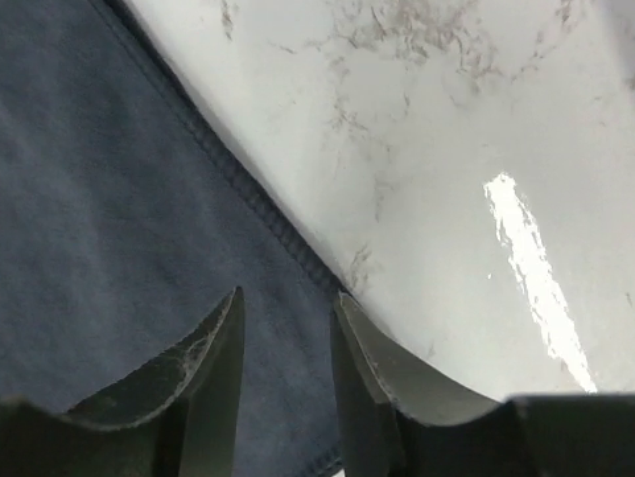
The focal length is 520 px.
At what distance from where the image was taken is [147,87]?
7.42 inches

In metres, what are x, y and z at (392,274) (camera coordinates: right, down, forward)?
(0.027, 0.013, 0.189)

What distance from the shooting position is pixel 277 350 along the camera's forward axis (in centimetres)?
20.2

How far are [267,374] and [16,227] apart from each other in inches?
4.99

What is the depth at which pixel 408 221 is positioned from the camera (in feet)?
0.60

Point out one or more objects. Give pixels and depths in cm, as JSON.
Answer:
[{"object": "towel", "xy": [31, 180], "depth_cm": 21.2}]

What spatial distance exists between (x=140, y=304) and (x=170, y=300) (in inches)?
0.57

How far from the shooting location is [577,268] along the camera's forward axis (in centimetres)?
17.5

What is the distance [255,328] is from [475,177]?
9.9 centimetres

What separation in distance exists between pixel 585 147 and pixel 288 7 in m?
0.11

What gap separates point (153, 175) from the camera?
196 mm

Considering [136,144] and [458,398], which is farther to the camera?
[136,144]

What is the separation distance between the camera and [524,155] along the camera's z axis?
0.17m

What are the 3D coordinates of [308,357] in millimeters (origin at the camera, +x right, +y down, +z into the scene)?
(-4, 45, 198)

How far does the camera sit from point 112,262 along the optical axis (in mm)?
211

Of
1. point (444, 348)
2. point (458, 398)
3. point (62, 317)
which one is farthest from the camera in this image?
point (62, 317)

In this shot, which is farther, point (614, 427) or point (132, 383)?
point (132, 383)

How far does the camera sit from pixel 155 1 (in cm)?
18.7
